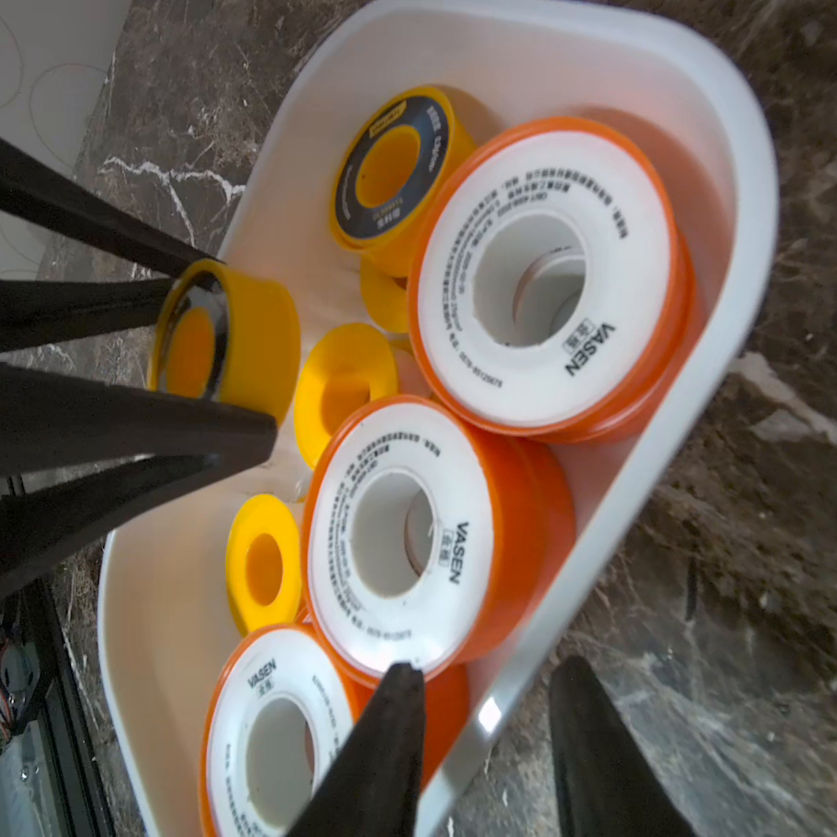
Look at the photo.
1. How far forward is the sealing tape spool near [593, 286], measured from the fingertips along where the gripper points?
A) 0.026 metres
B) 0.046 metres
B
2. Tell me if the tool tip is pointed at the yellow spool near [230, 335] with no more than 0.051 metres of miss.
A) No
B) Yes
A
3. How distant is the white storage box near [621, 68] from the gripper fingertips?
A) 0.124 metres
B) 0.062 metres
A
